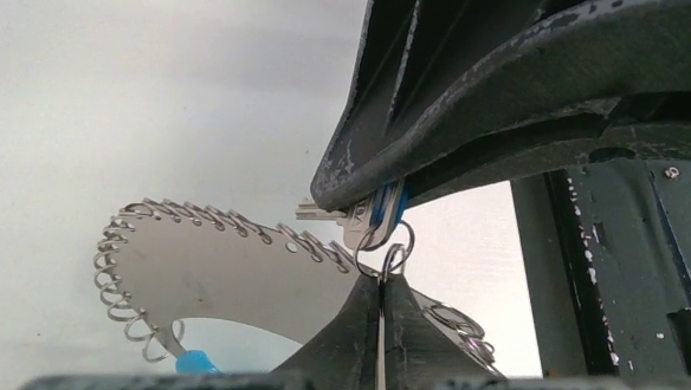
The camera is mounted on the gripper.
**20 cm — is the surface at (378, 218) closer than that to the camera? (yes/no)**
Yes.

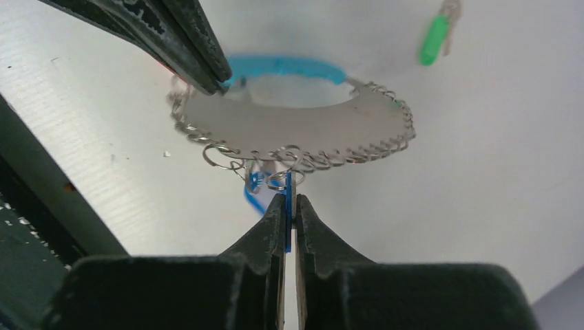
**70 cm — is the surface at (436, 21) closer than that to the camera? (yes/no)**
Yes.

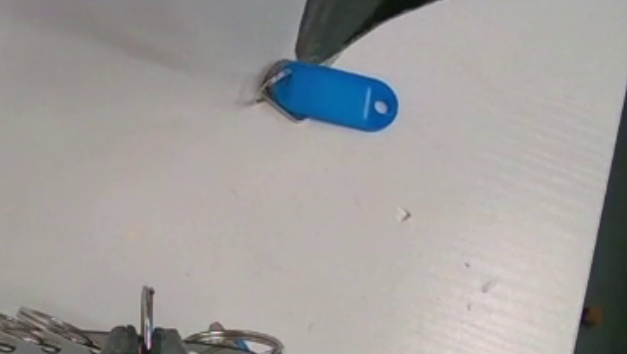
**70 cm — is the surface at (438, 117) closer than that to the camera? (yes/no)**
Yes.

